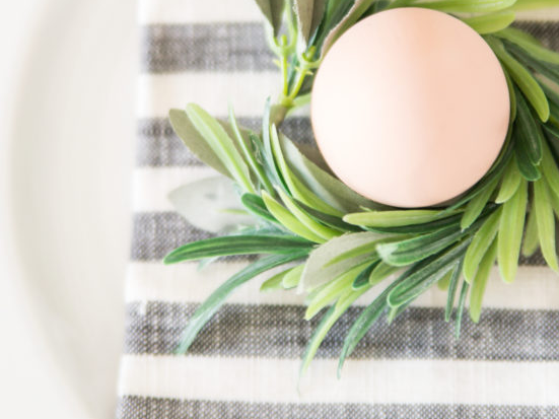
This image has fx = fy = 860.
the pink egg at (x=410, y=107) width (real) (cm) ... 4.1
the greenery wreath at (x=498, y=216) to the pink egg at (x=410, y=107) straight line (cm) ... 4.7
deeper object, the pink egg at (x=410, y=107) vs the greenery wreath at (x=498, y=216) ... greenery wreath
